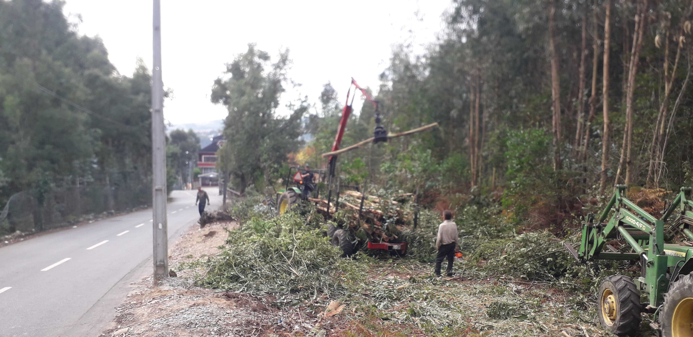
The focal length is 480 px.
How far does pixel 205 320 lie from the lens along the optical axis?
594cm

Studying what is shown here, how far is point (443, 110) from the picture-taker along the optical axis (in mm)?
27859

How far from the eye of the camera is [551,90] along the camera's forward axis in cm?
1925

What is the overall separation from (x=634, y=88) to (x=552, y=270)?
6.97 m

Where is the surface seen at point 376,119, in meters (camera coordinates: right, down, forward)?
(0.81, -1.30, 12.78)

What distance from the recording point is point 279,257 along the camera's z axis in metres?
8.67

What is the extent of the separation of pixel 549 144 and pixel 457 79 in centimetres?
1081

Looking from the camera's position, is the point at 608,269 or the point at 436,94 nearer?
the point at 608,269

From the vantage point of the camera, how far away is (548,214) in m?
12.6

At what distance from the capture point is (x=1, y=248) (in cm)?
1427

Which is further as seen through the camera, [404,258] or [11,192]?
[11,192]

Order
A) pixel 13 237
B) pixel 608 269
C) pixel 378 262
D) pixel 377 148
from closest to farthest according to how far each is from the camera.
pixel 608 269 → pixel 378 262 → pixel 13 237 → pixel 377 148

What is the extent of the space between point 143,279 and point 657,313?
28.1 ft

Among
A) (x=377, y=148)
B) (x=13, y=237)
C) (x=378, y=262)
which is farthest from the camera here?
(x=377, y=148)

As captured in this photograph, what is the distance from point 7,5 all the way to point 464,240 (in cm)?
2875

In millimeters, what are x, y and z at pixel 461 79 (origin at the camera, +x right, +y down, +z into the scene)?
(6226, -4825, 25984)

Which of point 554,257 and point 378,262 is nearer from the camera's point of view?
point 554,257

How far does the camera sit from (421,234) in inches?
454

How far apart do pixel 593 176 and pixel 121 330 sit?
40.7ft

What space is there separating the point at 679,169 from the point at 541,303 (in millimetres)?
6062

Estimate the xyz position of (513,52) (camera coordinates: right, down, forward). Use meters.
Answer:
(7.07, -4.90, 20.27)

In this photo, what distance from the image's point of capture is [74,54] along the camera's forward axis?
106ft

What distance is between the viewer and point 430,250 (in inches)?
440
